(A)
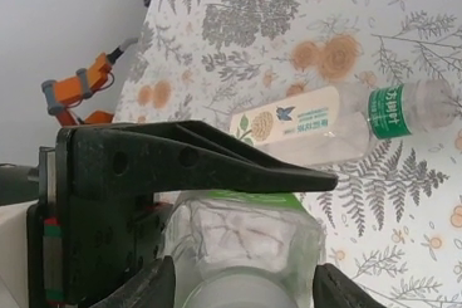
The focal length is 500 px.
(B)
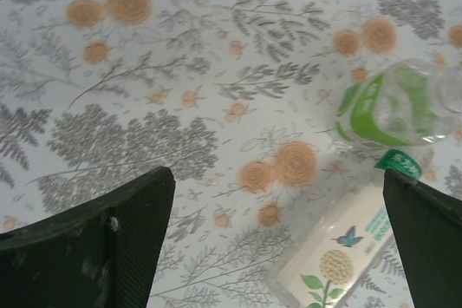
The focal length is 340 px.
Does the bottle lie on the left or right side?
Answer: Right.
